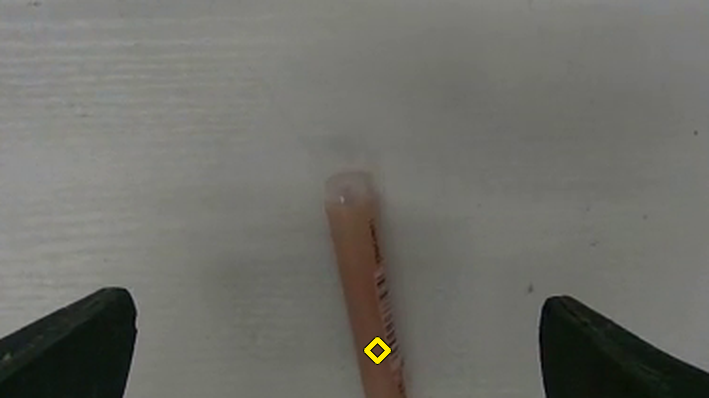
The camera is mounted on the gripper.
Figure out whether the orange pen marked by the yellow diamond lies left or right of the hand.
Right
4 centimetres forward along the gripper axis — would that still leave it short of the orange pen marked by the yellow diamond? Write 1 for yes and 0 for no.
0
